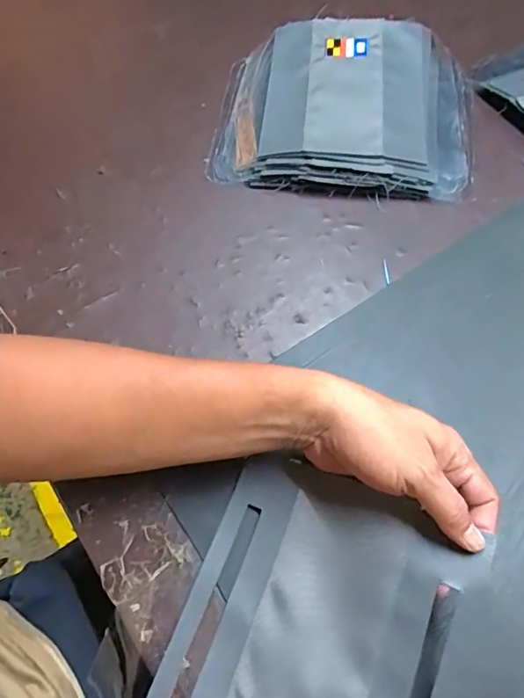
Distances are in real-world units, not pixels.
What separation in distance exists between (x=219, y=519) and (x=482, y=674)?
7.61 inches

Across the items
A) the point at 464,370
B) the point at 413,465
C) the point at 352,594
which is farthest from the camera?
the point at 464,370

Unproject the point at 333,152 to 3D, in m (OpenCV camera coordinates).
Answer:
(0.073, -0.201, 0.512)

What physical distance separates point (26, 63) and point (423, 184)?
0.807 m

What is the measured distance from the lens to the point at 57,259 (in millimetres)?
505

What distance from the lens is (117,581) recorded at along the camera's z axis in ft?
1.164

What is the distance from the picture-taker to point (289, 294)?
18.25 inches

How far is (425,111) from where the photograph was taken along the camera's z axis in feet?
1.806

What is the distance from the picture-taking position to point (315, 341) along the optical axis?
1.435 ft

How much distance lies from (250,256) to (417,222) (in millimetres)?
172

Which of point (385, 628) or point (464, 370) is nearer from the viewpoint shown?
point (385, 628)

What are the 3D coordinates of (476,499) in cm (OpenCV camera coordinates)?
(13.8, 9.6, 32.0)

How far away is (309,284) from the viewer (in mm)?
465

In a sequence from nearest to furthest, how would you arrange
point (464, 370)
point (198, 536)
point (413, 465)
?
point (413, 465), point (198, 536), point (464, 370)

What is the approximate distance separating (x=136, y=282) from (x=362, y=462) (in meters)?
0.285

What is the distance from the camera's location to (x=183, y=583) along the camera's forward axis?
35.1 cm

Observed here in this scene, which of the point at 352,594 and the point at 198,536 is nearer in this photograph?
the point at 352,594

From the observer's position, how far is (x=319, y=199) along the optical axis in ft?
1.702

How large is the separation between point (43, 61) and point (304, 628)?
3.413ft

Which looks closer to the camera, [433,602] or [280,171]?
[433,602]

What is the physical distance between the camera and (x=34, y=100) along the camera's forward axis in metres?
0.982

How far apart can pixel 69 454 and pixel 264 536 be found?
14.6 cm

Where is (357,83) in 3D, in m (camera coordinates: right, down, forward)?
(0.108, -0.301, 0.567)
